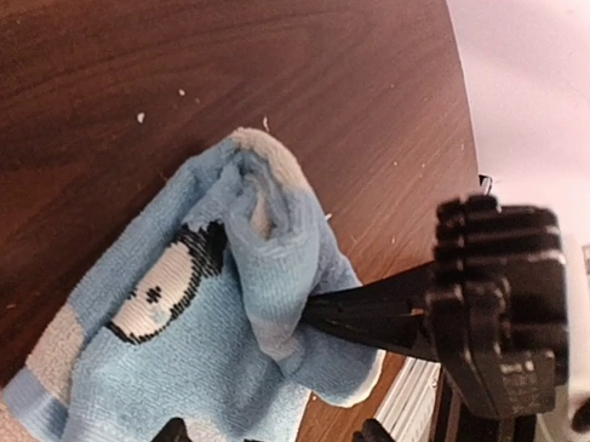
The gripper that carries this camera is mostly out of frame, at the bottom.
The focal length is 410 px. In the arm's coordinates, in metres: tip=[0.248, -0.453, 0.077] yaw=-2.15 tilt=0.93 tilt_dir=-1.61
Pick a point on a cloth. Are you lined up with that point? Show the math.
Cloth: at (179, 327)
Spot straight below the gripper: (155, 382)
Gap right in the image ≈ 0.011 m
Gap up in the image ≈ 0.018 m
Image right, in the arm's axes = (cos(yaw), sin(yaw)) = (cos(-2.15), sin(-2.15)) = (-0.547, -0.837)
Image up, in the arm's axes = (-sin(yaw), cos(yaw)) = (0.837, -0.547)
Move = gap right × image right + gap up × image up = 0.011 × (-0.547, -0.837) + 0.018 × (0.837, -0.547) = (0.009, -0.019) m
Target = tip + move = (0.248, -0.453) + (0.009, -0.019) = (0.257, -0.472) m
Length of the move = √(0.009² + (-0.019)²) = 0.021 m
Lined up (within 0.02 m)? 0.021 ≥ 0.02, so no
